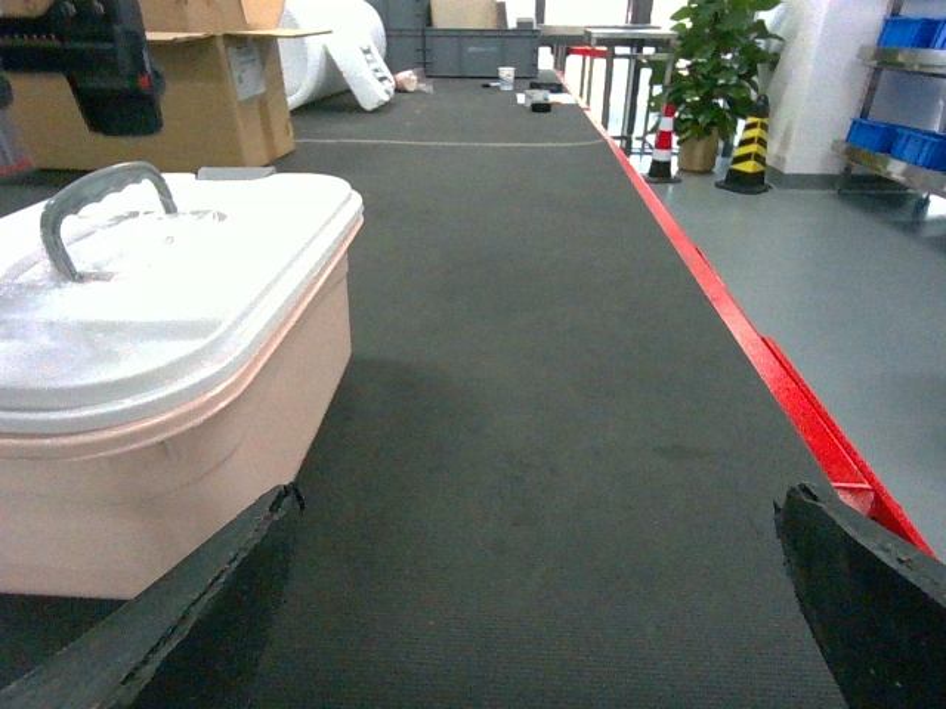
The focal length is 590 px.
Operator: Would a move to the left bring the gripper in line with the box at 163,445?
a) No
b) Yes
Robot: b
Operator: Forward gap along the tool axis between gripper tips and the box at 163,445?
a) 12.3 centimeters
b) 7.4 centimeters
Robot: a
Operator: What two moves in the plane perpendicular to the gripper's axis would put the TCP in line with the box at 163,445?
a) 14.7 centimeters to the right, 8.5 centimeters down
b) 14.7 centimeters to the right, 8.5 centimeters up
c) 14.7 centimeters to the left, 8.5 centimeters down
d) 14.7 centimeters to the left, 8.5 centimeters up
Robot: c
